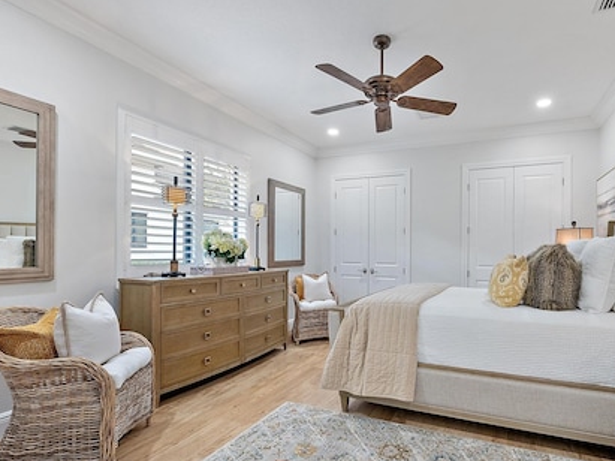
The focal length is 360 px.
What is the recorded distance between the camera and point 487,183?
4548 millimetres

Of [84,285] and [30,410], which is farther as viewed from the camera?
[84,285]

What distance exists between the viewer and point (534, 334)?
1.84 m

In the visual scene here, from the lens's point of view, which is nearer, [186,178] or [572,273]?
[572,273]

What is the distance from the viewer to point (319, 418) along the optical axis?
2.37 metres

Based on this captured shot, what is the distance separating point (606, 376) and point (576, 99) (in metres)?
3.14

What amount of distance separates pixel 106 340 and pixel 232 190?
2360 mm

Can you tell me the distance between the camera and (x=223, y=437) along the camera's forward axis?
7.38 feet

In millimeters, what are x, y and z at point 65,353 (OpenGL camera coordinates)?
(-1198, -643, -2067)

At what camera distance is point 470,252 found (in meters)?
4.60

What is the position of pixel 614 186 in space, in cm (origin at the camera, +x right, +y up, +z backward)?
(301, 44, -310)

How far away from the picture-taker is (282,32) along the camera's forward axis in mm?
2850

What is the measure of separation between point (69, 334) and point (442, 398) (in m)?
2.11

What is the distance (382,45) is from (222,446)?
9.59 feet

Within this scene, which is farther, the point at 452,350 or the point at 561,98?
the point at 561,98

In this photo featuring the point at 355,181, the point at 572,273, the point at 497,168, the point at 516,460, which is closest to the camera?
the point at 516,460

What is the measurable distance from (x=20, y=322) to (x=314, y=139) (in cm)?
398

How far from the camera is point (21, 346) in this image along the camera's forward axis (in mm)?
2013

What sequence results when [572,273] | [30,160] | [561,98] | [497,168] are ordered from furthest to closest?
[497,168], [561,98], [30,160], [572,273]

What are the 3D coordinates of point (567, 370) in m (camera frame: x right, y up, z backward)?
(1.44, -0.77, -1.72)

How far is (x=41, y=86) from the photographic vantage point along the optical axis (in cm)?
280

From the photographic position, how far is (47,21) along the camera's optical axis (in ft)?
9.32

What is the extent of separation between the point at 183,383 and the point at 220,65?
2.68 meters
